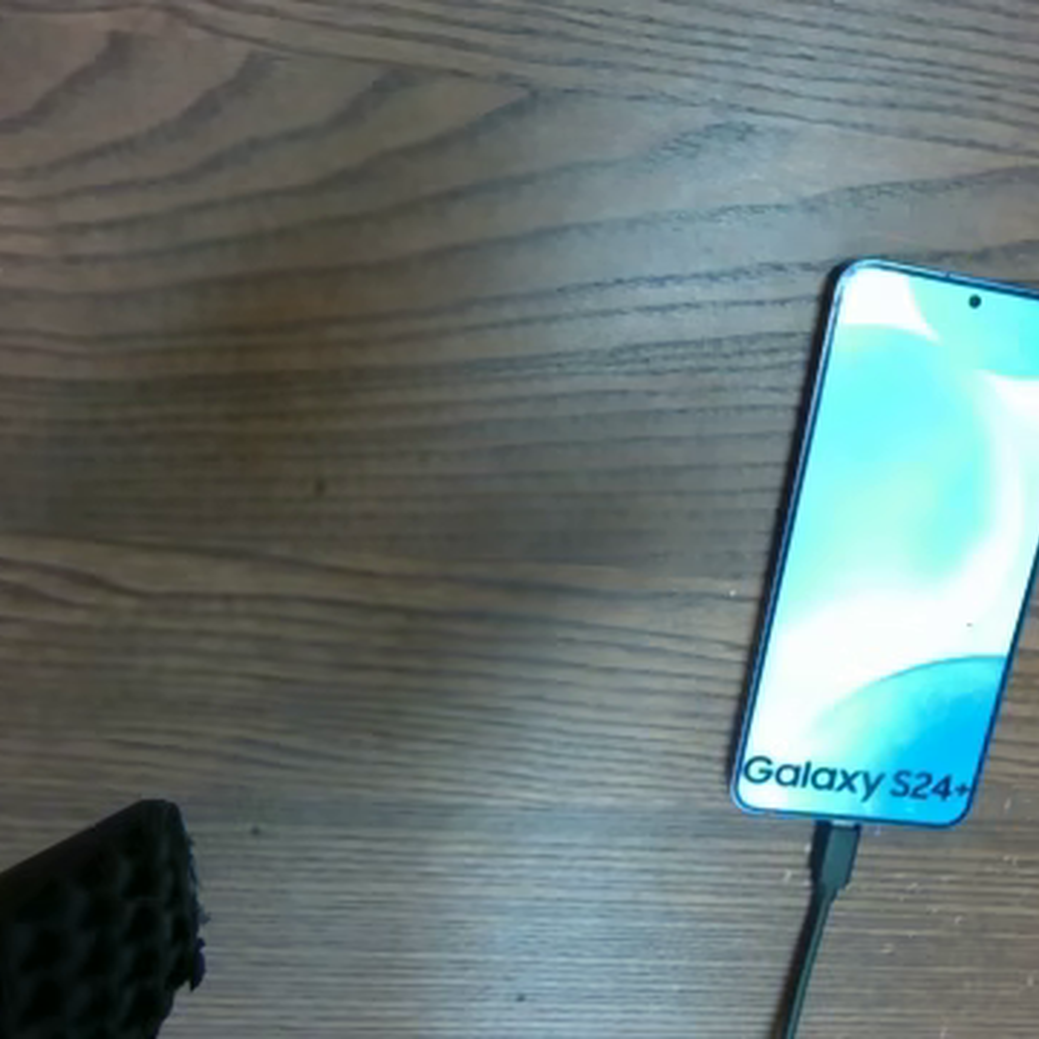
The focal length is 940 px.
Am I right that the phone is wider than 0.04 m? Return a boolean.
True
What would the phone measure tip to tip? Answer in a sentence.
My estimate is 0.16 m.
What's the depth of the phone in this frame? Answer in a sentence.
The camera is 0.25 m from the phone.
